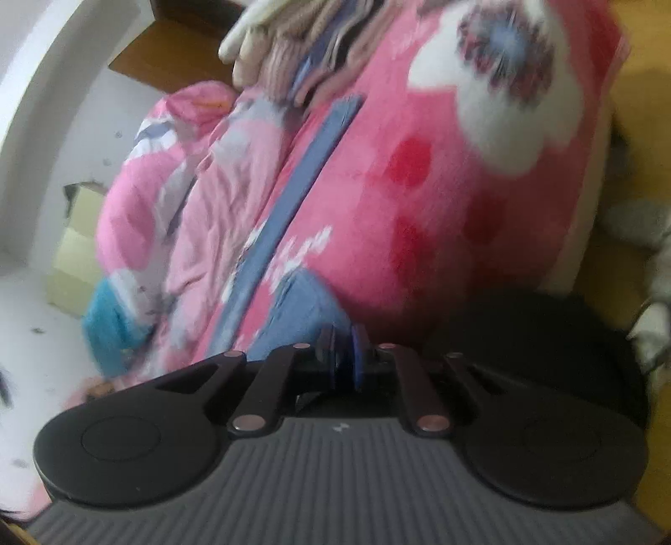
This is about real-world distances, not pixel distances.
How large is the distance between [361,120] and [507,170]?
0.670 feet

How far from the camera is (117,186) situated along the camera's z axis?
2.548 ft

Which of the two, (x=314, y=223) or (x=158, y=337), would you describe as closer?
(x=314, y=223)

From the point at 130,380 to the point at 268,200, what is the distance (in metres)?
0.91

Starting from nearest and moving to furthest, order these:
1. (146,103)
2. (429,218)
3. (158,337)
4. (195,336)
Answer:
(429,218), (195,336), (158,337), (146,103)

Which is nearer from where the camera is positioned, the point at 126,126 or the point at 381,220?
the point at 381,220

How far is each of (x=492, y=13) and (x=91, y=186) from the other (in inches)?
108.12

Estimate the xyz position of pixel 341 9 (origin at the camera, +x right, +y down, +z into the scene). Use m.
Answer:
(0.001, -0.442, 0.426)

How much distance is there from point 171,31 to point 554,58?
2953 mm

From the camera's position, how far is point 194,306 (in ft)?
2.52

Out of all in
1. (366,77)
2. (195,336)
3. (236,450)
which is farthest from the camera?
(195,336)

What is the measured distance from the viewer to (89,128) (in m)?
1.96

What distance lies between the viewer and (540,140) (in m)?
0.22

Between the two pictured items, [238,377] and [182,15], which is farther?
[182,15]

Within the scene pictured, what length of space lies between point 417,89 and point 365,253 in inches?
6.73

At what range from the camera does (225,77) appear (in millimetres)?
2092

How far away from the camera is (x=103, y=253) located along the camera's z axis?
81.6 centimetres

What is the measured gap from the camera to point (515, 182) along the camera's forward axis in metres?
0.22

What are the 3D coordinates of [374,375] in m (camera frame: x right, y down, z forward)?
(0.010, 0.034, 0.088)

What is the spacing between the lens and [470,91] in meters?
0.22

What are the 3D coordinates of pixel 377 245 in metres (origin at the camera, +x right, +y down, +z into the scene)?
(0.028, -0.010, 0.239)

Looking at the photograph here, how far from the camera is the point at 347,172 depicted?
0.33 meters

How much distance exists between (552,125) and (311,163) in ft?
1.09
